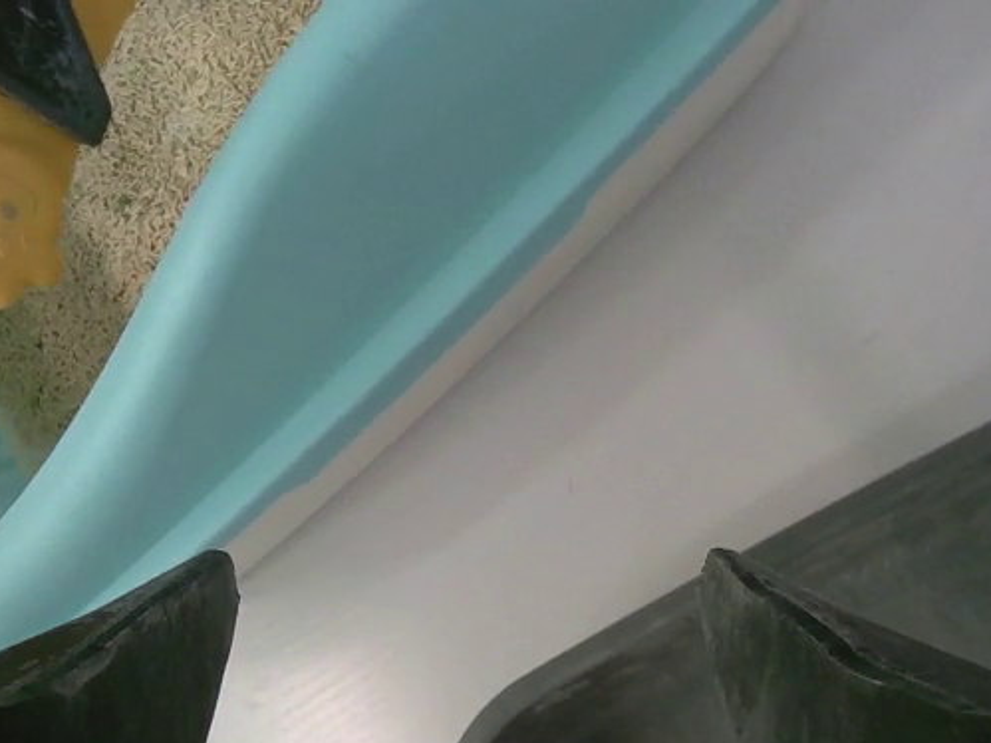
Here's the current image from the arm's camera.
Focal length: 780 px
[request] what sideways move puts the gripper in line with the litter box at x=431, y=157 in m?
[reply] left 0.008 m
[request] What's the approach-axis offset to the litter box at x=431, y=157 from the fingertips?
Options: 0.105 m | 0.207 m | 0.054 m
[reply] 0.105 m
